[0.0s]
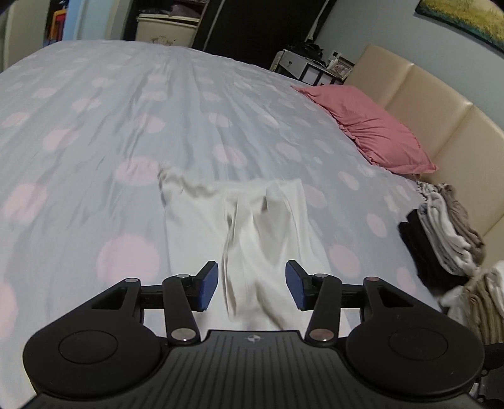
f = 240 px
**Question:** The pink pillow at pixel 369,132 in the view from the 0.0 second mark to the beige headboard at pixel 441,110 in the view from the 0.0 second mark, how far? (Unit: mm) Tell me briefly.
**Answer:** Around 530 millimetres, point to point.

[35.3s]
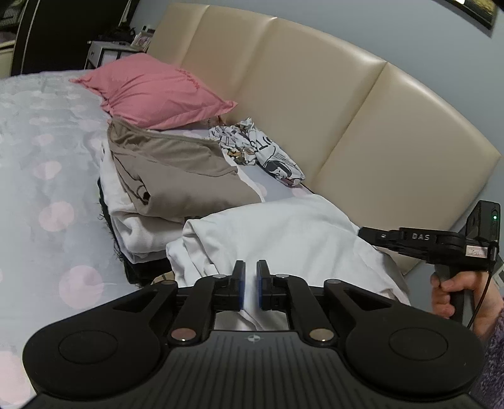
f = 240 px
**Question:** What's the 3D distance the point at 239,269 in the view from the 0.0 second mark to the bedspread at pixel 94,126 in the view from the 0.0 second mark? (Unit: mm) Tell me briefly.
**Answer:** That's roughly 367 millimetres.

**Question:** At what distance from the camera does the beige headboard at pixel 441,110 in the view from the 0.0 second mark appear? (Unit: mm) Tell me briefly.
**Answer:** Depth: 837 millimetres.

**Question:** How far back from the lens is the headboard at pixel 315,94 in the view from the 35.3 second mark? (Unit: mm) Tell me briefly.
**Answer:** Roughly 694 millimetres from the viewpoint.

